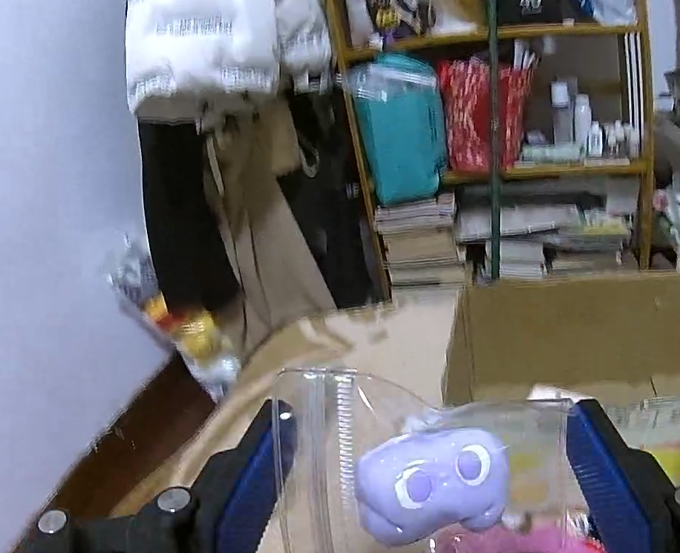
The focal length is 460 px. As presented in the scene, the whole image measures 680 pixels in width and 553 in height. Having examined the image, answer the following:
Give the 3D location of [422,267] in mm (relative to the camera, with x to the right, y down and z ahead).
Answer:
(205, -23, 1135)

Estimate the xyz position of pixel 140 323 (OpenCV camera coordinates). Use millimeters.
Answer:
(-558, 123, 1183)

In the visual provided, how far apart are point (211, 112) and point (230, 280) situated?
15.95 inches

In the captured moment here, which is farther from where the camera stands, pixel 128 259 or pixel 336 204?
pixel 336 204

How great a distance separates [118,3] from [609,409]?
4.574 feet

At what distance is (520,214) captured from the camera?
1043 mm

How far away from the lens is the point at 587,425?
0.299 feet

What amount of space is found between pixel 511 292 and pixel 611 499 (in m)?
0.287

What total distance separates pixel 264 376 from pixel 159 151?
0.634 meters

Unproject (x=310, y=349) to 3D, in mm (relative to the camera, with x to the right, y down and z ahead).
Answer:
(-37, 89, 562)

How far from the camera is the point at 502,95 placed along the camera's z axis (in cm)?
88.6

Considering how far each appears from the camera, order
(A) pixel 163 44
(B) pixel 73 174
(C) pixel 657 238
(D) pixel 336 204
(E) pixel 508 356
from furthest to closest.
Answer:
1. (D) pixel 336 204
2. (B) pixel 73 174
3. (C) pixel 657 238
4. (A) pixel 163 44
5. (E) pixel 508 356

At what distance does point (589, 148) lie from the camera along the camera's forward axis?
94.1cm

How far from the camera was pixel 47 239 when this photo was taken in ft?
3.050

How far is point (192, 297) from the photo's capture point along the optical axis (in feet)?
3.439

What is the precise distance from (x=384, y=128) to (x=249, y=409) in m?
0.683

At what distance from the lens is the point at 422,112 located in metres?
0.927

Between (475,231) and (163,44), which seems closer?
(163,44)

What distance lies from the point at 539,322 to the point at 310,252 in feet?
2.695

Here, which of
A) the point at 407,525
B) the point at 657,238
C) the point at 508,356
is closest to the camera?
the point at 407,525

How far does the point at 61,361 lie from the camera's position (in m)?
0.960

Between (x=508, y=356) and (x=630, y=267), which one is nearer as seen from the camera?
(x=508, y=356)

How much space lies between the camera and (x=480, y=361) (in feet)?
1.255
